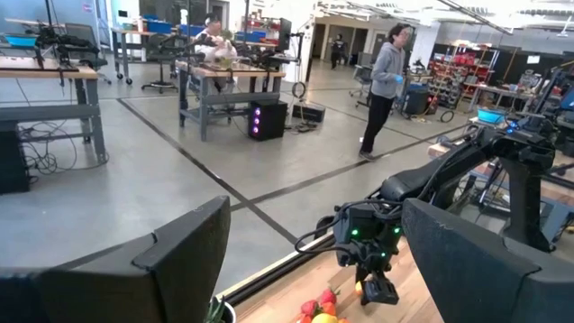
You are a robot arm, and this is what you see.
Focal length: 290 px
ok so pixel (341,105) and pixel (235,143), which one is further away from the camera in this shot
pixel (341,105)

If I'm looking through this camera, how far away is pixel (405,110) in m?
5.55

Is the camera more than 2 meters away from pixel (512,80)? (yes/no)
Yes.

